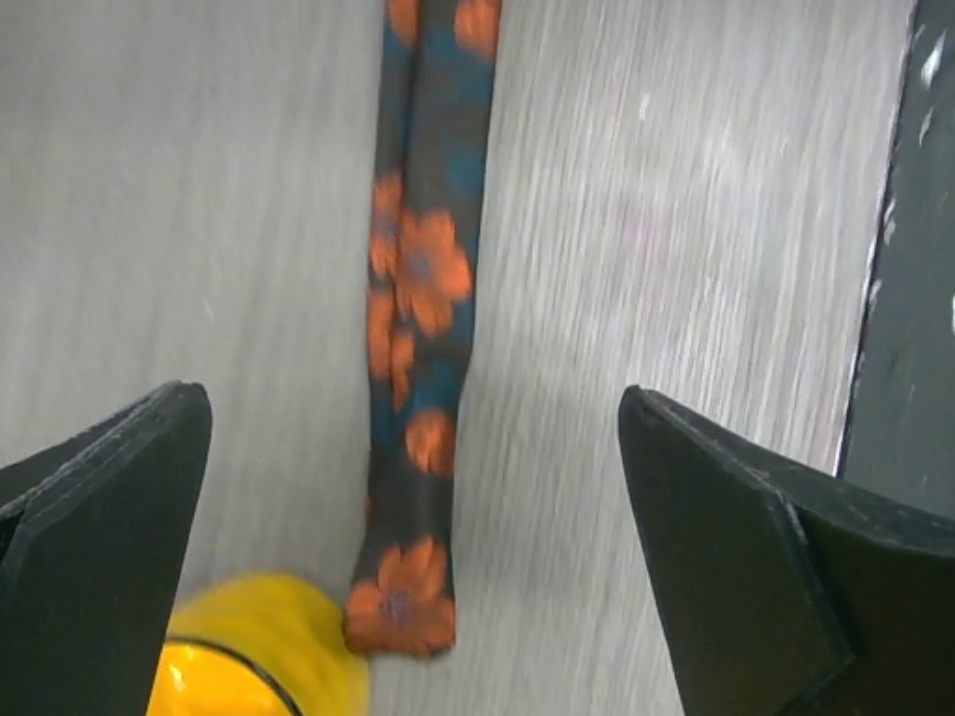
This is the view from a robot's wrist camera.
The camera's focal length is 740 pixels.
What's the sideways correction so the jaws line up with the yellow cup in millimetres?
left: 43
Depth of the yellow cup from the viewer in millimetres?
200
